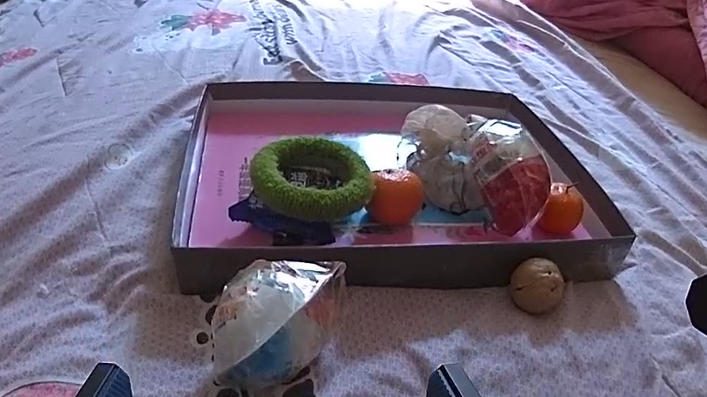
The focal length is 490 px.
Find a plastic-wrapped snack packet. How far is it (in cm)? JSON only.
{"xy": [275, 314], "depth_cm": 19.8}
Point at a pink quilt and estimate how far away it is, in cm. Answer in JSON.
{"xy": [655, 17], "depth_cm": 63.2}
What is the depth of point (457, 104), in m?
0.438
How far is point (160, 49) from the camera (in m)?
0.537
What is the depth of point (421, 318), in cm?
25.5
